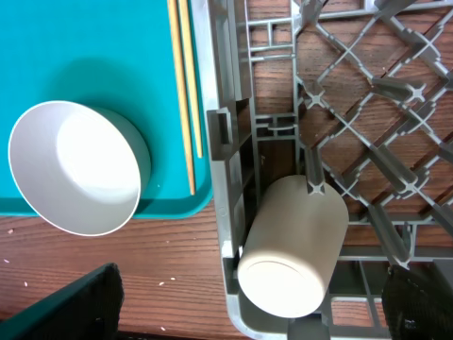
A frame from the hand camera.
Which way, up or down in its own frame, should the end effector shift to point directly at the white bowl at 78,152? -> To aim directly at the white bowl at 78,152, the end effector must shift, in its own frame, down.
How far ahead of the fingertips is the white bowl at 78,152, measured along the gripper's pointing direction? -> Along the gripper's pointing direction, the white bowl at 78,152 lies ahead of the fingertips by 20.4 cm.
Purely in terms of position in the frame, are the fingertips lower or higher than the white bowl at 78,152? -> The fingertips are lower in the frame.
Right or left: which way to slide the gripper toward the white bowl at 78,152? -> To grasp the white bowl at 78,152, the jaws have to slide left.
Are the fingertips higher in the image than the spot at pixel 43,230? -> No.
